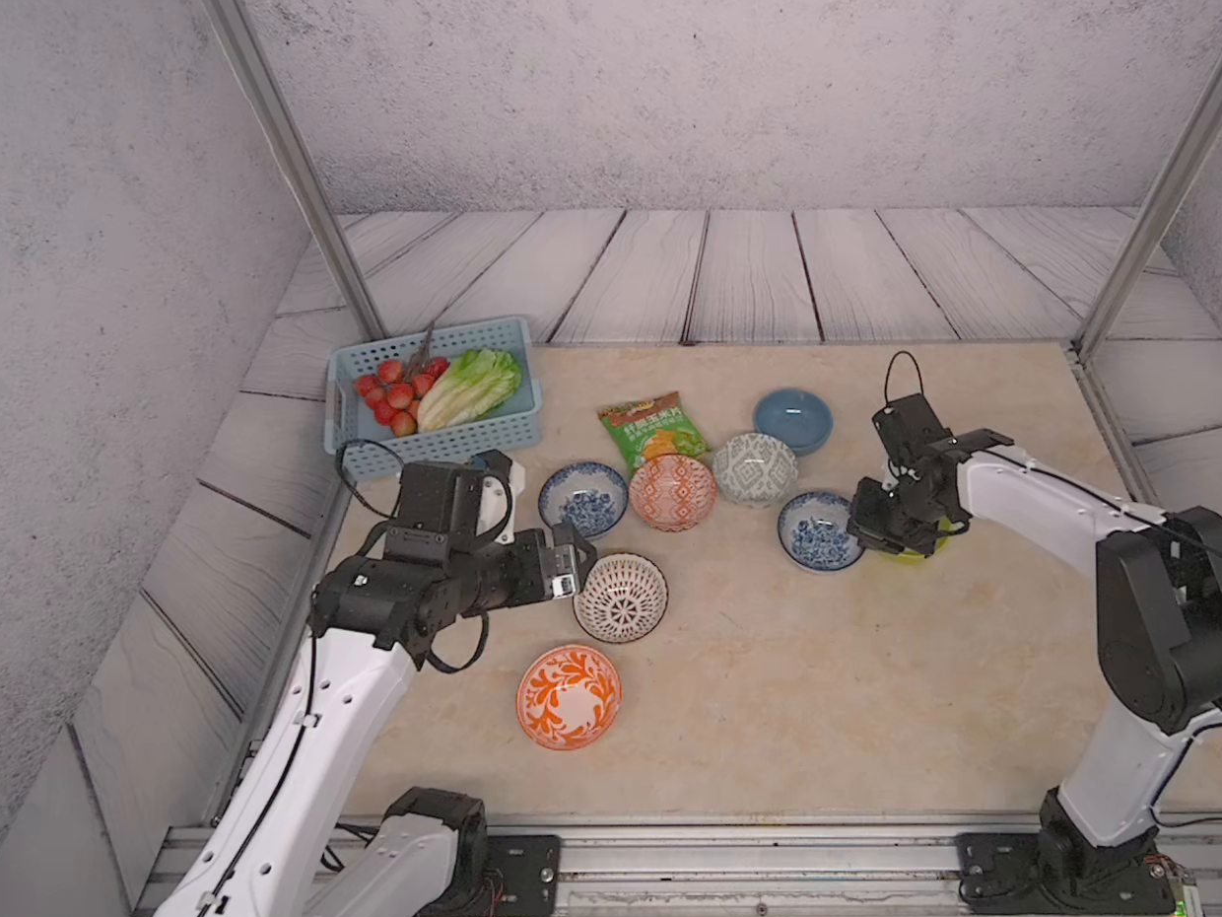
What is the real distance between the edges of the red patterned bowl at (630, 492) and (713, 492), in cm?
11.5
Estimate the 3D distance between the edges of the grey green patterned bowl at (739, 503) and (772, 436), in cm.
10.6
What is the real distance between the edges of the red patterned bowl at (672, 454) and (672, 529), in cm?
10.4
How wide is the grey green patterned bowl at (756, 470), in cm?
12.1
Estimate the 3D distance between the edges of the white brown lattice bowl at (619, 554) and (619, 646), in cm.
10.9
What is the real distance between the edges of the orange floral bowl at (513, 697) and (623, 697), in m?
0.121
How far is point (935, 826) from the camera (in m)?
0.799
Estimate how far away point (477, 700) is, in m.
0.871
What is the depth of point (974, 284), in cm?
118.4
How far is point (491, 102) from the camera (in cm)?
96.0
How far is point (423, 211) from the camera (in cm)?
108.0
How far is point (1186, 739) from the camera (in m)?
0.535
